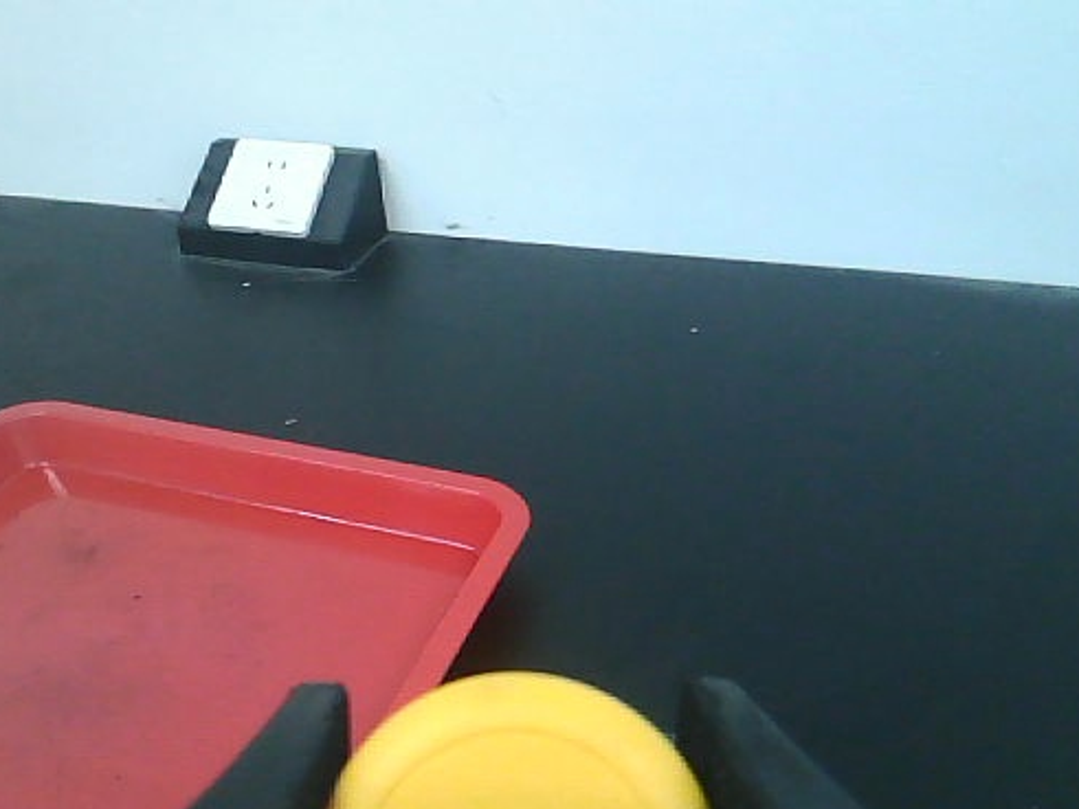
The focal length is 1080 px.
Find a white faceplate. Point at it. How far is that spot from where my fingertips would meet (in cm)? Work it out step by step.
Where the fingertips would meet: pixel (512, 763), depth: about 12.0 cm
White faceplate: pixel (273, 196), depth: about 87.2 cm
Ahead = object depth - fingertip depth = 87.2 - 12.0 = 75.2 cm
Right of the fingertips: about -19.1 cm
Down from the fingertips: about -26.7 cm
Total distance = sqrt(ahead^2 + right^2 + down^2) = sqrt(75.2^2 + (-19.1)^2 + (-26.7)^2) = 82.1 cm
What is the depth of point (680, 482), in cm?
60.6
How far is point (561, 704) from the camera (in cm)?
10.8
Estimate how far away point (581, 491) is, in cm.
60.3
